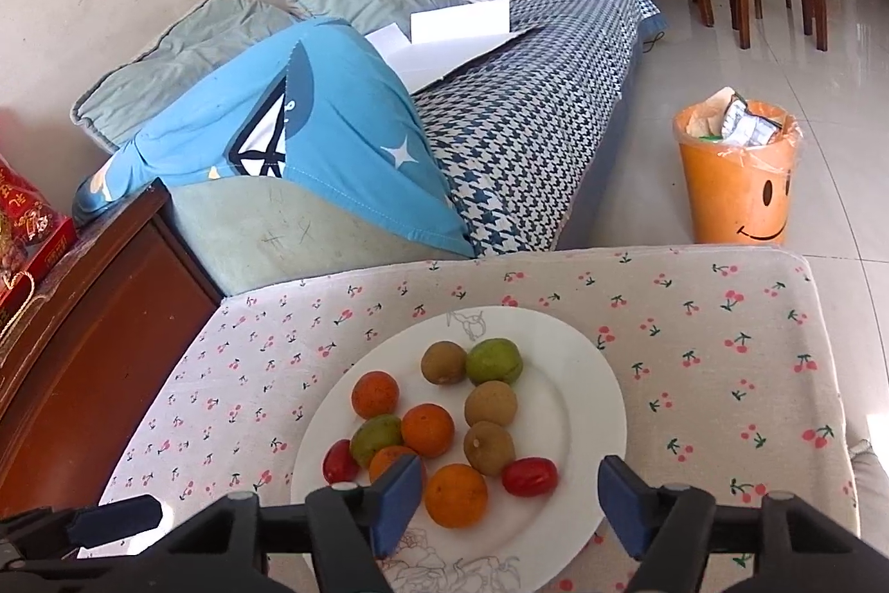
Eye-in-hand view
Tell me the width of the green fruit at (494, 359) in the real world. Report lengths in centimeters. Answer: Looks like 3.3 centimeters.
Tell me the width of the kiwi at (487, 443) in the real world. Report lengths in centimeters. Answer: Looks like 2.6 centimeters.
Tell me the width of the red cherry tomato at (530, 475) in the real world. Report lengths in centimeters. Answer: Looks like 2.0 centimeters.
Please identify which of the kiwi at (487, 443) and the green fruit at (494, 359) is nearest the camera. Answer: I'd say the kiwi.
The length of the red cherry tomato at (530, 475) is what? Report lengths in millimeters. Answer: I'd say 28 millimeters.
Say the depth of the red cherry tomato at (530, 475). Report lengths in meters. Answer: Around 0.227 meters.
